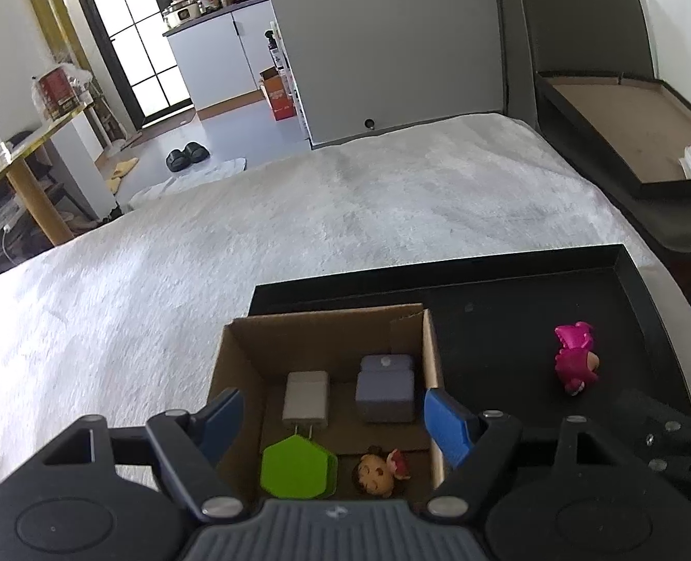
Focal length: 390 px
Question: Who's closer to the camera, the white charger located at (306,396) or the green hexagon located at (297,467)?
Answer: green hexagon

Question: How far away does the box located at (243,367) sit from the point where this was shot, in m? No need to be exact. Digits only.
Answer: 0.30

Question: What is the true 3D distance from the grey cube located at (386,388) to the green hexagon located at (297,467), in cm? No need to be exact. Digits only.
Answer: 9

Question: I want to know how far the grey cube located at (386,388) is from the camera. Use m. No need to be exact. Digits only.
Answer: 0.27

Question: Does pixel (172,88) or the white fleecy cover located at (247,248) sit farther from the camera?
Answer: pixel (172,88)

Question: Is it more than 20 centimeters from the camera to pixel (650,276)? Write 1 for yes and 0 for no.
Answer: 1

